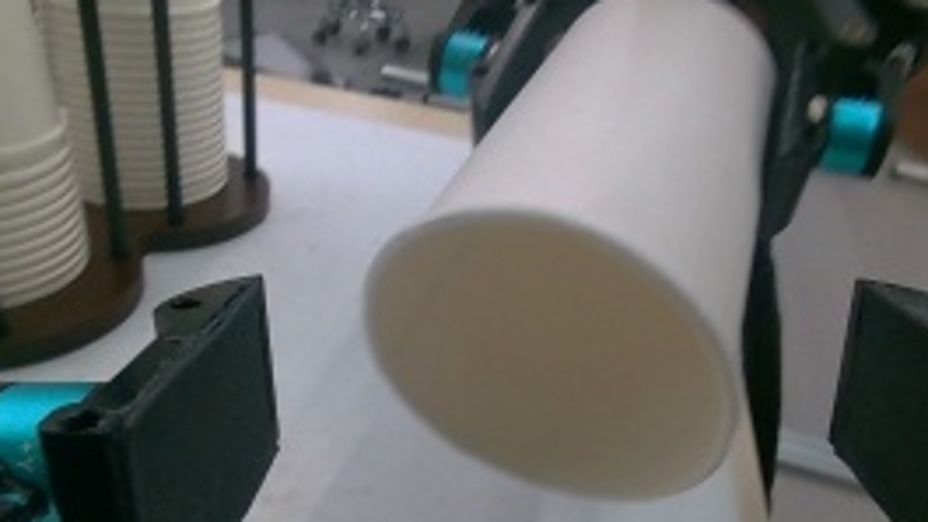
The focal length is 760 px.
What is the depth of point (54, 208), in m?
0.28
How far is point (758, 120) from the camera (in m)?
0.15
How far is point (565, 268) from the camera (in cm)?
11.6
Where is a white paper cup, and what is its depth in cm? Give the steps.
Position in the image: (555, 296)
Endpoints: (427, 221), (751, 252)
Size in the image = sqrt((751 - 427)^2 + (252 - 221)^2) = 325 px
True size ≈ 5.6 cm
Distance from the camera = focal length * true size / size in the image = 760 * 5.6 / 325 = 13.1 cm
